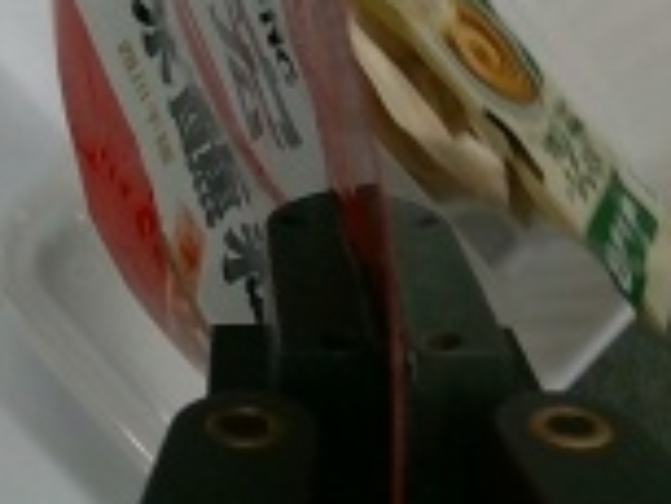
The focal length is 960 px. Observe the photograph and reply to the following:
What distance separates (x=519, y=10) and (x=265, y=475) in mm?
334

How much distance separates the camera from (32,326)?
325 mm

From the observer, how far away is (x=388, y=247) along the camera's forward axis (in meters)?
0.09

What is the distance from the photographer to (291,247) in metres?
0.10

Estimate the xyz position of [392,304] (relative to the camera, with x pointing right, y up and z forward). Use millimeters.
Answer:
(5, -5, 85)

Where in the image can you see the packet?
(186,59)

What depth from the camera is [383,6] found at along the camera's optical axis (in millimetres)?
239

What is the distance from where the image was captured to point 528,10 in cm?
37.2

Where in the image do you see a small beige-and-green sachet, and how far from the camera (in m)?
[515, 116], 0.248 m

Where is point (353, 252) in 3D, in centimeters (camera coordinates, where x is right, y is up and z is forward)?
(0.2, 0.0, 9.8)

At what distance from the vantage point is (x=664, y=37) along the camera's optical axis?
1.108 ft

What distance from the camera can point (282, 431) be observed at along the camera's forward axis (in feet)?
0.24

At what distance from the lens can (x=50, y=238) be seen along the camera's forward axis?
330 mm

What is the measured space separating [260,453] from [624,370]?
1096mm

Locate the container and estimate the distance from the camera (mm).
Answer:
[629, 59], 353 mm
